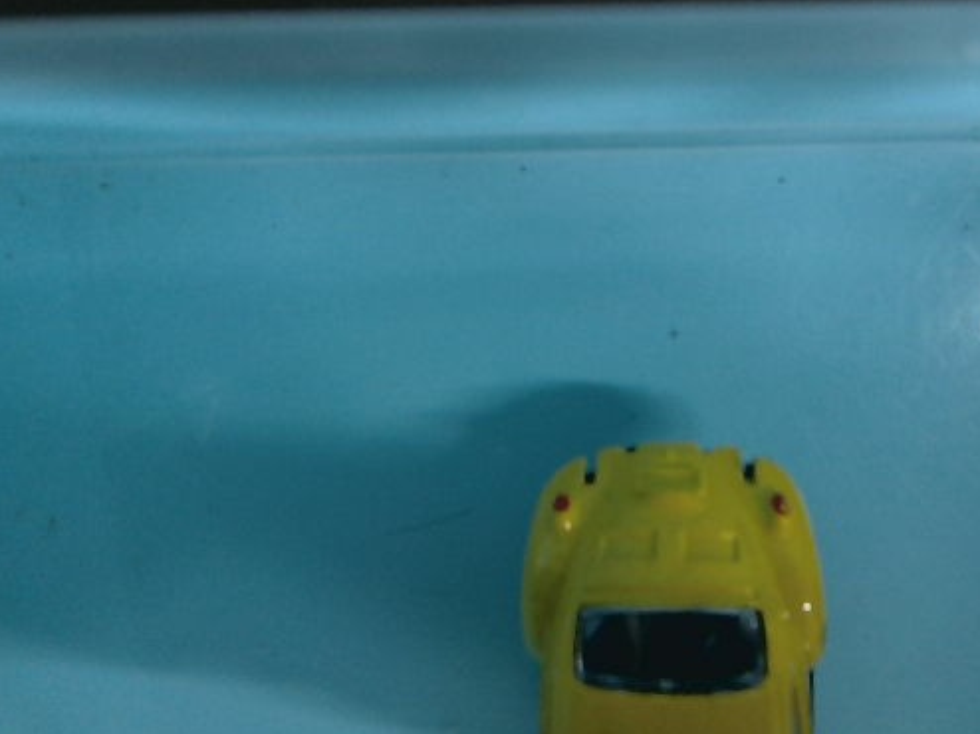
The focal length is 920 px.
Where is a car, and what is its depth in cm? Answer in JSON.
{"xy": [673, 596], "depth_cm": 11.9}
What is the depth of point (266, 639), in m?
0.176
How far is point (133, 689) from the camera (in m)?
0.178
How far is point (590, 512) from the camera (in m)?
0.134
